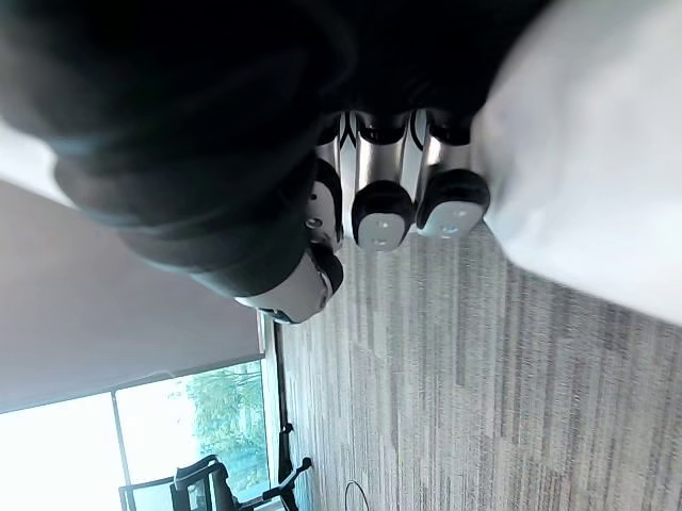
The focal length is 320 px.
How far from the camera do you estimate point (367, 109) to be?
8.0 cm

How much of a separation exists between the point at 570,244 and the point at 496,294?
59.6cm

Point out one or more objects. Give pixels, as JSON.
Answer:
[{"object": "dark chair", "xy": [171, 496]}, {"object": "bright window", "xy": [182, 426]}]

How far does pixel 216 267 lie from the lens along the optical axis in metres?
0.07

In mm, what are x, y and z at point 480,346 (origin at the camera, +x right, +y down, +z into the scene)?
(307, 163, 669)

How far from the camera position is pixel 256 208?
6.6cm

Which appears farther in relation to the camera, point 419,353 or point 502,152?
point 419,353

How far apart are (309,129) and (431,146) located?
0.04m

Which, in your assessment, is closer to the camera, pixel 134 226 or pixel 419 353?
pixel 134 226

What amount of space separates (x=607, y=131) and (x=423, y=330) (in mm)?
804

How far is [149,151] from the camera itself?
5.1 cm

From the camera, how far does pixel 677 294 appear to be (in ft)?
0.23

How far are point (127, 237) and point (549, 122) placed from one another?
0.312 ft

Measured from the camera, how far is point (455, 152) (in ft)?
0.29

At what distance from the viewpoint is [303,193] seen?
7.4cm

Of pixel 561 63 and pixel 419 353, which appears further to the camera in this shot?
pixel 419 353

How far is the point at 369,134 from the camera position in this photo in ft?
0.29

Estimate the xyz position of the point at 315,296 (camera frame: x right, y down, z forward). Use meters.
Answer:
(-0.006, 0.010, 0.109)
